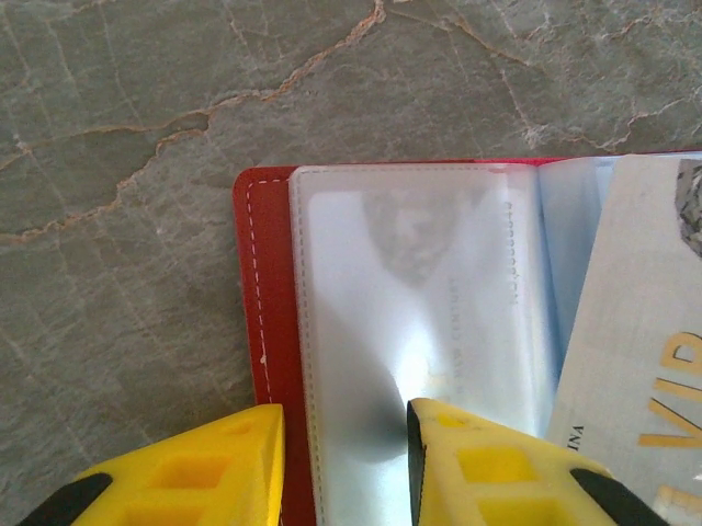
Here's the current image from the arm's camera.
(1) Tell me which of the red card holder near (269, 362) and the surface at (634, 100) is more distant from the lens.
Solution: The surface at (634, 100)
(2) I'd like to know the distance between the red card holder near (269, 362) and the surface at (491, 376). Answer in cm.
Solution: ~5.0 cm
(3) Range to the surface at (452, 87)? Answer in cm.
Solution: ~11.2 cm
(4) Need depth of the surface at (315, 21) from the camera. Answer in cm.
Solution: ~10.4 cm
(5) How far does the surface at (511, 378) lie from the point of view of this shot? Answer in cm.
Solution: ~10.0 cm
(6) Find the depth of the surface at (109, 91). Answer in cm.
Solution: ~9.2 cm
(7) How far back from the lens is the surface at (319, 135)? Answer in cm.
Solution: ~10.2 cm
